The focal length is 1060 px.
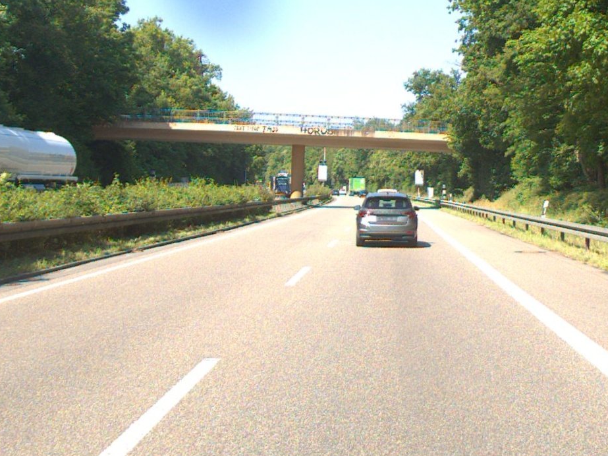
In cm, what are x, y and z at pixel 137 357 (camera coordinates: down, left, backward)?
(113, 152, -1005)

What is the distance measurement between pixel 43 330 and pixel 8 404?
4027 millimetres

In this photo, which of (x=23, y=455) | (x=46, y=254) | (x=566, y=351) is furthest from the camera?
(x=46, y=254)

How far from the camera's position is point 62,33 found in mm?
72145

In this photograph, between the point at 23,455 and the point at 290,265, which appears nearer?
the point at 23,455

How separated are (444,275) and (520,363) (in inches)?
400

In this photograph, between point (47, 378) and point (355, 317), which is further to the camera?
point (355, 317)

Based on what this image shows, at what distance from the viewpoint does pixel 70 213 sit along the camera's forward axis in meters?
22.9

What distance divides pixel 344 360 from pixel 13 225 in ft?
36.7

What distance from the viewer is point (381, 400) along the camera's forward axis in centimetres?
792

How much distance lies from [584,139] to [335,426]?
40.9 m

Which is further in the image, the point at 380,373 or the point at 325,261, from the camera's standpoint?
the point at 325,261

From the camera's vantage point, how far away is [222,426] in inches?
282

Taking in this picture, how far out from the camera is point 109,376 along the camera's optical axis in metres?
9.06

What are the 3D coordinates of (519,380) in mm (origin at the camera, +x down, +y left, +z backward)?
(1209, -1784, -8724)

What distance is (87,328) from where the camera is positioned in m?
12.1

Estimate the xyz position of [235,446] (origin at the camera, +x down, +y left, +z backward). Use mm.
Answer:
(1260, 408, -6576)

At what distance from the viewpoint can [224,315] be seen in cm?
1325

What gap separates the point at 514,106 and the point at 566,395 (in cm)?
5711

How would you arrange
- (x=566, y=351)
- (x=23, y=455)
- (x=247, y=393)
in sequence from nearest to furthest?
(x=23, y=455), (x=247, y=393), (x=566, y=351)

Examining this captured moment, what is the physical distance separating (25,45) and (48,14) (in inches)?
191

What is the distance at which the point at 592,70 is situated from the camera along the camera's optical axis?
81.5 ft

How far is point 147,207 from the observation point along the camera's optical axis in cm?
3008
